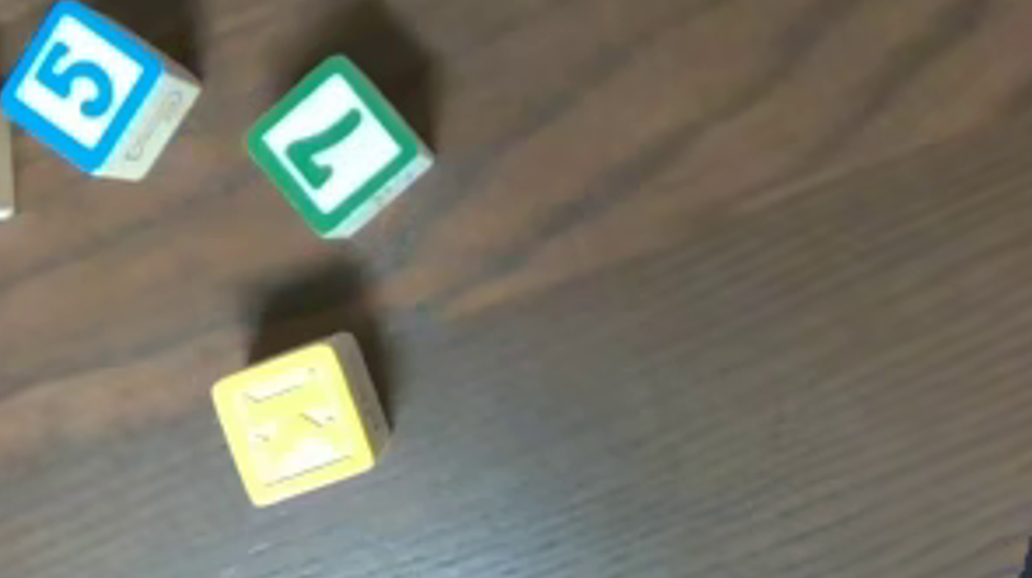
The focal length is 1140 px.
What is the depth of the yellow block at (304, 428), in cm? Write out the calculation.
Actual size ≈ 3.0 cm
Edges: (281, 359), (323, 485)
Apparent size = sqrt((323 - 281)^2 + (485 - 359)^2) = 133 px
Distance from the camera = focal length * actual size / apparent size = 1140 * 3.0 / 133 = 25.7 cm
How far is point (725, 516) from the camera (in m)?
0.28
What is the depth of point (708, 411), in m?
0.28
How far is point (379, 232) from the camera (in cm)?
28.4
